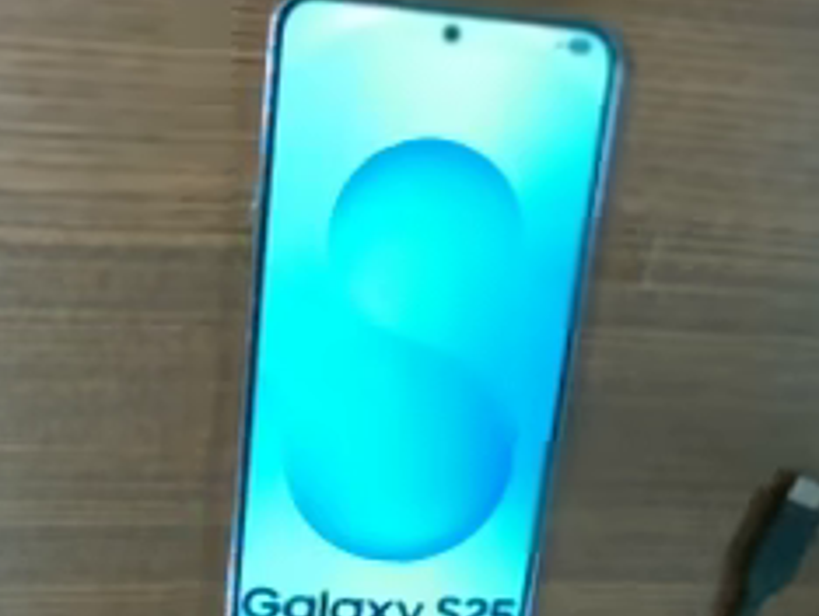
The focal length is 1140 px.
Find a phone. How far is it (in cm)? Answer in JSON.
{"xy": [442, 106], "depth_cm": 22.8}
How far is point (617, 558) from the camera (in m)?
0.28
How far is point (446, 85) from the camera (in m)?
0.23
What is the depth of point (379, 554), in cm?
25.9
